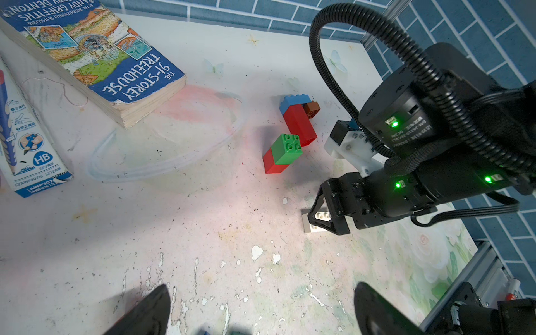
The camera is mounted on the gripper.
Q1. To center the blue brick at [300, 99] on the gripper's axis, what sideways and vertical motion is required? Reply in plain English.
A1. The in-plane displacement from the gripper axis to the blue brick at [300, 99] amounts to 0.08 m right and 0.05 m up.

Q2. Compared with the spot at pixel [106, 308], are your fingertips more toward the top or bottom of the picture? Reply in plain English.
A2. The fingertips are nearer the top of the picture than the spot at pixel [106, 308].

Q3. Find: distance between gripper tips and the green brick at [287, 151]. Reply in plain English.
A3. Distance from the claw tips to the green brick at [287, 151] is estimated at 0.21 m.

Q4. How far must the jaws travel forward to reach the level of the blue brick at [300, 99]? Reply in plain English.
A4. Projected onto the approach axis, the distance from the fingertips to the blue brick at [300, 99] comes to 0.37 m.

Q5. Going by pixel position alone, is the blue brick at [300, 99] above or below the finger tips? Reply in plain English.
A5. In the 2D image, the blue brick at [300, 99] is above the finger tips.

